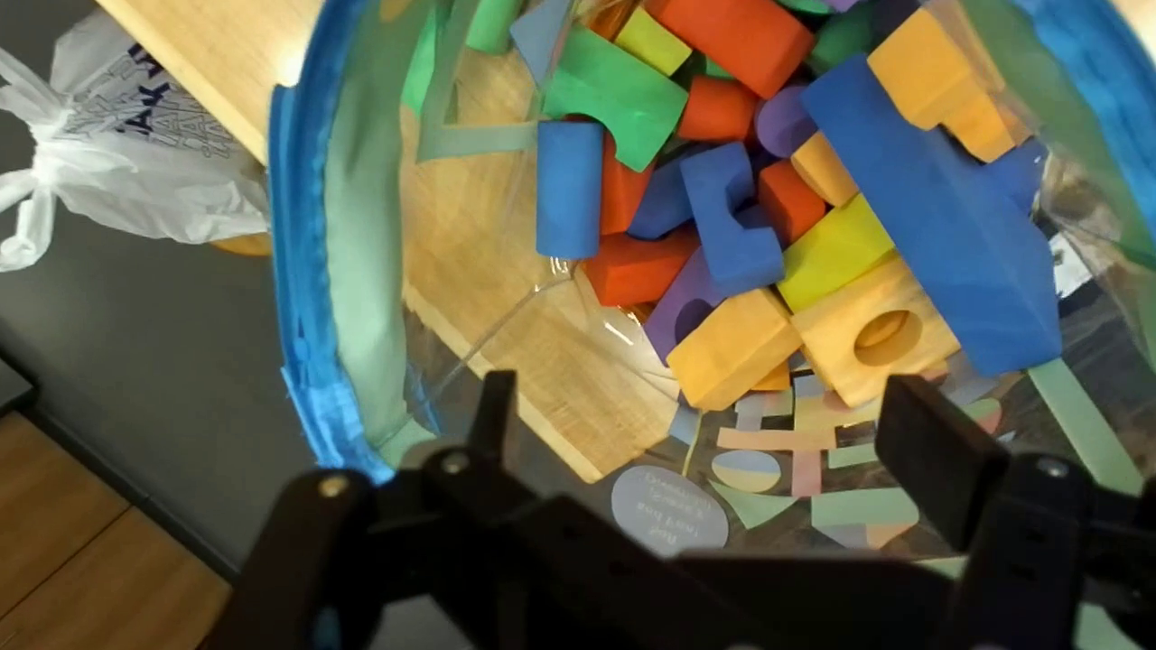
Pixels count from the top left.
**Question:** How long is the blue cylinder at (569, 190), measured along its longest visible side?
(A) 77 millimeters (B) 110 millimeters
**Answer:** A

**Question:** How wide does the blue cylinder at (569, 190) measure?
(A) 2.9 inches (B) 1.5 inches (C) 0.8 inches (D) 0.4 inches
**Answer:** B

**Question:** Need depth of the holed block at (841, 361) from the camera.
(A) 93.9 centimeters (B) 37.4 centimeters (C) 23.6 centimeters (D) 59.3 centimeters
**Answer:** B

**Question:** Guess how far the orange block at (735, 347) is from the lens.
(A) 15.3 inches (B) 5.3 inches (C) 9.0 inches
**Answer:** A

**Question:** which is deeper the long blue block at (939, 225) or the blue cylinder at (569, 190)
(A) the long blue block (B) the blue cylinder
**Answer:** B

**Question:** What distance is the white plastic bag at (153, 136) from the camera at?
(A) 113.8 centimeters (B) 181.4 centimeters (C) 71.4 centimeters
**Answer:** C

